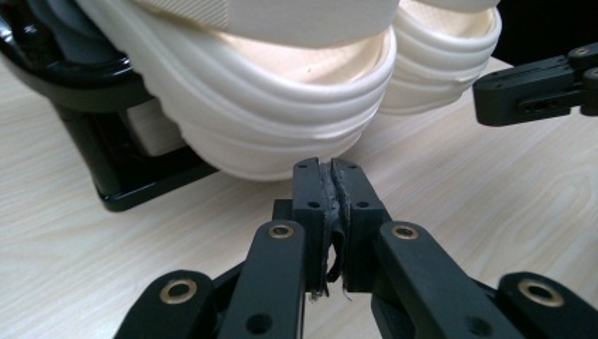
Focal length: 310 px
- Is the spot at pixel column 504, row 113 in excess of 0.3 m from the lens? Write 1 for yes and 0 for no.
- 0
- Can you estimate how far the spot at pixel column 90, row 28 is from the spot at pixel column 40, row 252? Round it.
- 0.14 m
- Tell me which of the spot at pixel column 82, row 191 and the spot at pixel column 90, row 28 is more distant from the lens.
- the spot at pixel column 82, row 191
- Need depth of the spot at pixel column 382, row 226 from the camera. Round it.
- 0.07 m
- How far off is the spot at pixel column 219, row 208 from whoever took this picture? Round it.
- 0.23 m
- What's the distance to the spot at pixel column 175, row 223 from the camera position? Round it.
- 0.22 m
